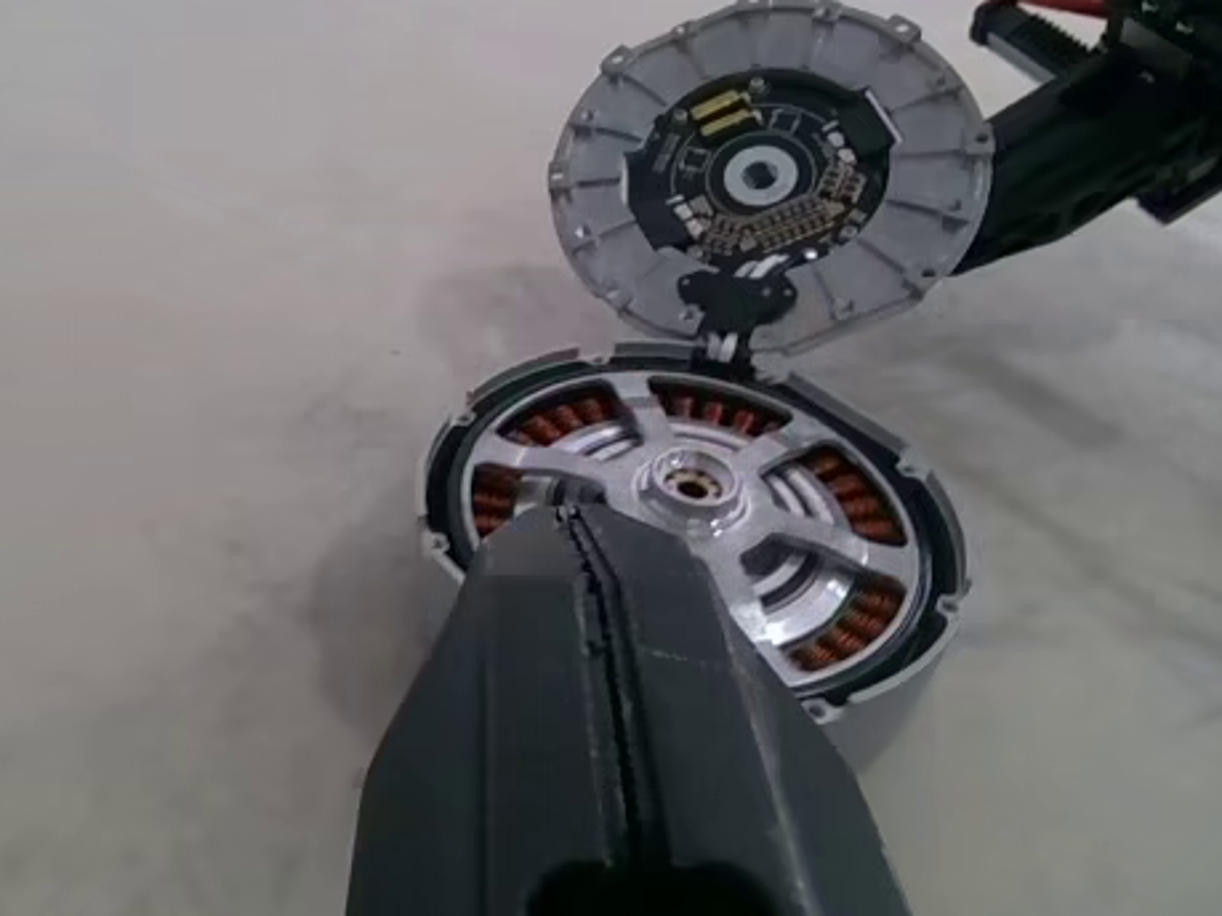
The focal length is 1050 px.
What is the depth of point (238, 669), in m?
0.187
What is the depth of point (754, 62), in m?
0.227
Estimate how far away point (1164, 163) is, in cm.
23.4
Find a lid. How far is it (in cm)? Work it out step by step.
Pixel: (773, 169)
Opposite edges: (569, 262), (965, 90)
Apparent span = √((965 - 569)² + (262 - 90)²) = 432 px
Actual span ≈ 8.8 cm
Distance = focal length · actual span / apparent span = 1050 · 8.8 / 432 = 21.4 cm
